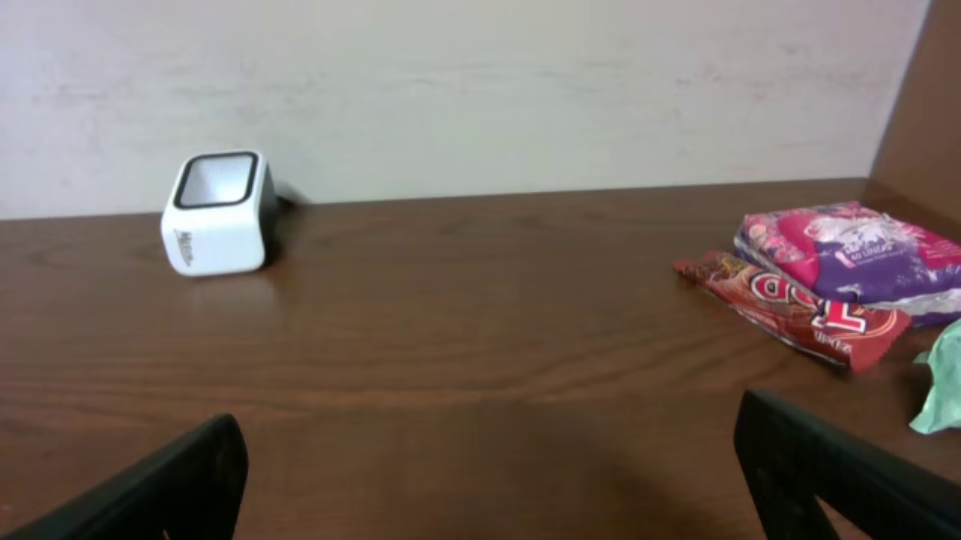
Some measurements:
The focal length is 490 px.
Left or right: which way must the jaws travel to line up with the brown-red snack packet @ (838, 330)? Tell me briefly.
Answer:
right
Would the gripper still be short of the brown-red snack packet @ (838, 330) after advancing 10cm in the direction it points? Yes or no?
Answer:
yes
